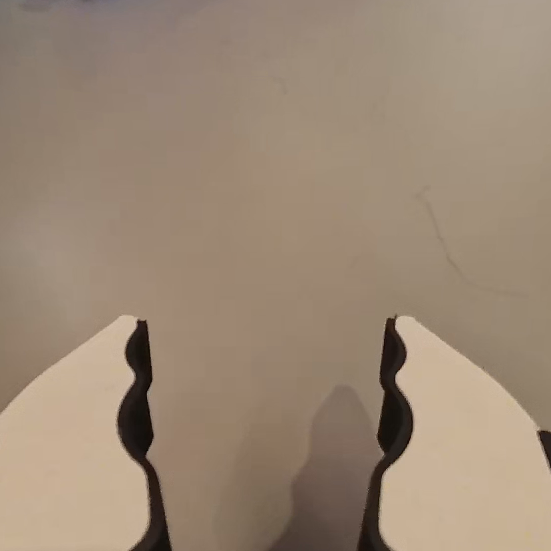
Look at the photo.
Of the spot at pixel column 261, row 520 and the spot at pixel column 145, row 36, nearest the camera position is the spot at pixel column 261, row 520.
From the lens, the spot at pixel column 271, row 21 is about 12.1 in away.
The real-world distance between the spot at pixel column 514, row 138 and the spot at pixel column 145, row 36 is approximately 8.3 in.
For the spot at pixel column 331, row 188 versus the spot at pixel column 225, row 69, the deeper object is the spot at pixel column 225, row 69.
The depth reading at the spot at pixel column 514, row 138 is 8.8 in.
